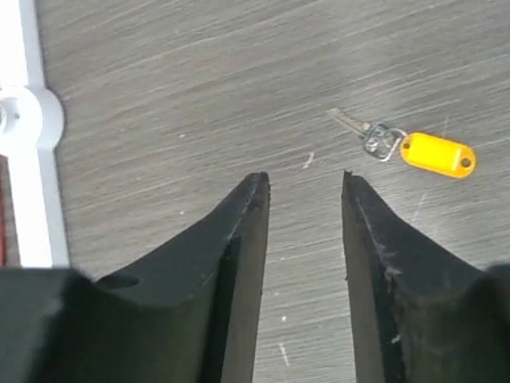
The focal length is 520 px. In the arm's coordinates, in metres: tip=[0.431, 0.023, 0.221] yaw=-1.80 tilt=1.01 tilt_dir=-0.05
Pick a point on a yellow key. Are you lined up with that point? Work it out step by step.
Yellow key: at (432, 153)
Spot straight below the gripper: (395, 182)
Gap right in the picture ≈ 0.025 m
Gap up in the picture ≈ 0.019 m
Picture right, in the arm's axes = (cos(yaw), sin(yaw)) = (cos(-1.80), sin(-1.80)) = (-0.227, -0.974)
Picture up, in the arm's axes = (-sin(yaw), cos(yaw)) = (0.974, -0.227)
Move = gap right × picture right + gap up × picture up = 0.025 × (-0.227, -0.974) + 0.019 × (0.974, -0.227) = (0.013, -0.029) m
New position = tip + move = (0.431, 0.023) + (0.013, -0.029) = (0.444, -0.006) m
Distance to move = √(0.013² + (-0.029)²) = 0.032 m
Lined up (within 0.02 m)? 0.032 ≥ 0.02, so no
